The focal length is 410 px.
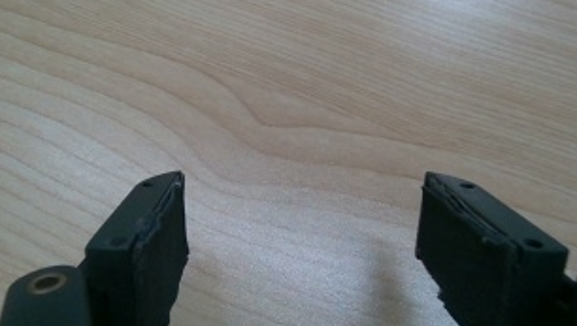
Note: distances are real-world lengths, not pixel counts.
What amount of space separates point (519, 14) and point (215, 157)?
0.137 m

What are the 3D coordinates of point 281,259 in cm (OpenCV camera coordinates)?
(-0.2, 2.9, 12.3)

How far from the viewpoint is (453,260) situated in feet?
0.277

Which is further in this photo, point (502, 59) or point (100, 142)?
point (502, 59)

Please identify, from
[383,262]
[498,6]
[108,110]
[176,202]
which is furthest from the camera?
[498,6]

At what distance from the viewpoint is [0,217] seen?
0.125 meters

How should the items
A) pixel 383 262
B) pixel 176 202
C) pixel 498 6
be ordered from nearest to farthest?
pixel 176 202
pixel 383 262
pixel 498 6

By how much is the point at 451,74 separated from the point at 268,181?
0.082m

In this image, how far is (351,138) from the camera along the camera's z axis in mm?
143

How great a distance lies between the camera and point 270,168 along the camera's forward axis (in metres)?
0.137

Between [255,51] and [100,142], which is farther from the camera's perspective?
[255,51]

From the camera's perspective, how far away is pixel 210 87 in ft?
0.497

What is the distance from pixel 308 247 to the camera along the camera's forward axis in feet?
0.409

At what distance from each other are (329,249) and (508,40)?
0.113 metres

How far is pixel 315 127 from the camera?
14.5 centimetres

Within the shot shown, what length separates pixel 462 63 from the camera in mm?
161

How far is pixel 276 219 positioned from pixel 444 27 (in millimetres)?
106

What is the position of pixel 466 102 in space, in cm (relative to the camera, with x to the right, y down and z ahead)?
(6.4, -2.2, 15.2)

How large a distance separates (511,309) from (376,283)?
0.179 ft

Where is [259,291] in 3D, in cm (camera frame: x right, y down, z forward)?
(-0.9, 3.8, 11.8)

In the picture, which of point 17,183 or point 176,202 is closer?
point 176,202

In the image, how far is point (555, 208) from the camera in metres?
0.134

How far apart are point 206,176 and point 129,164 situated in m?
0.027
